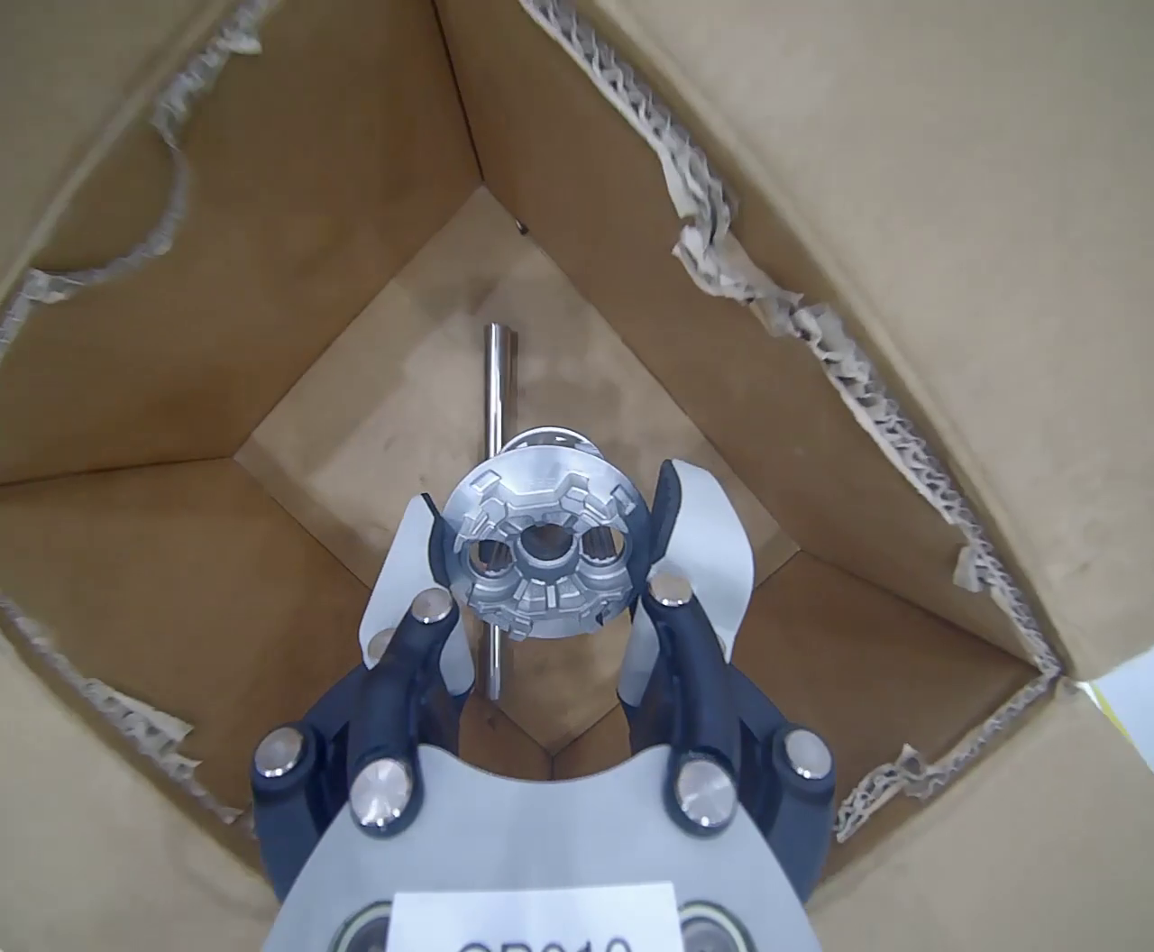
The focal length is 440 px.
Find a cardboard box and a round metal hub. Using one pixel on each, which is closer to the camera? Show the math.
Cardboard box: pixel (226, 411), depth ~ 22.7 cm
Round metal hub: pixel (546, 544), depth ~ 13.0 cm
Comparison: 13.0 < 22.7
Closer to the camera: round metal hub
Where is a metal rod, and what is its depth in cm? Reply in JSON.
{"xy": [499, 338], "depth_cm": 24.5}
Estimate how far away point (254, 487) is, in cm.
26.4
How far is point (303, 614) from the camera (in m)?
0.230
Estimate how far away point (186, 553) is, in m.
0.198
